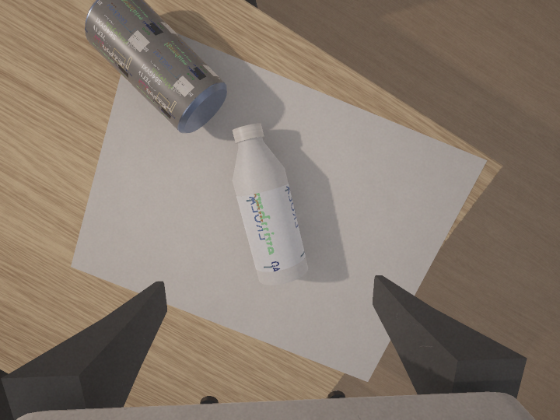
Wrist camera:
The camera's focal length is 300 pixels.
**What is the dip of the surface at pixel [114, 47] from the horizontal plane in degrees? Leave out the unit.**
24

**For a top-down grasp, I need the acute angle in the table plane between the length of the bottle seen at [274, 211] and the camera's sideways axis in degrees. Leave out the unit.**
76

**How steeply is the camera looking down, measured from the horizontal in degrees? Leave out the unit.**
78

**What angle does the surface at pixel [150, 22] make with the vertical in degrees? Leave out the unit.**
43

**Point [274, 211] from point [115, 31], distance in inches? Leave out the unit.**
8

